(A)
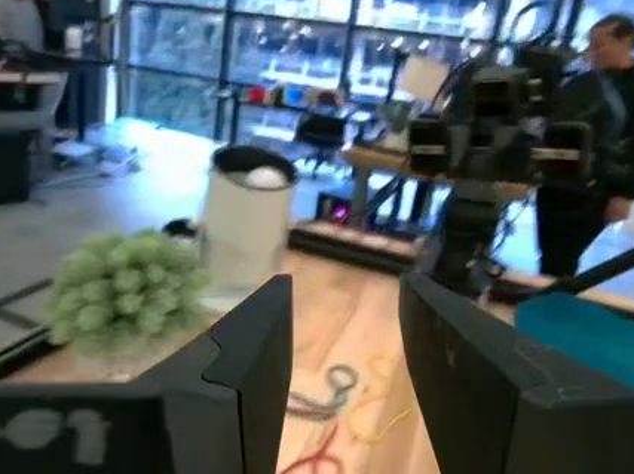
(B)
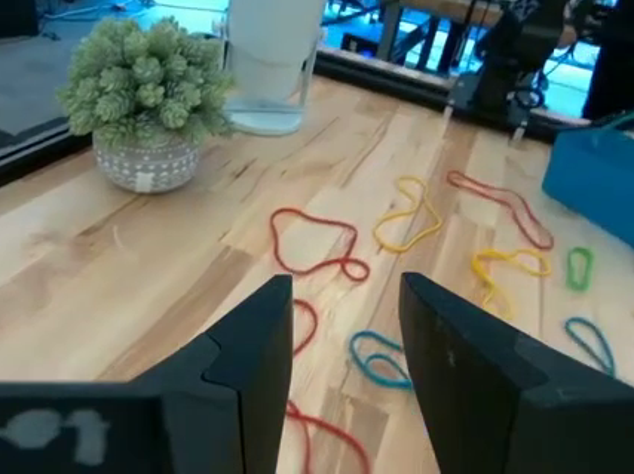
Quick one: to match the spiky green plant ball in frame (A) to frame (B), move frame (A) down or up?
up
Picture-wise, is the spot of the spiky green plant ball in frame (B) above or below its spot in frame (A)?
above
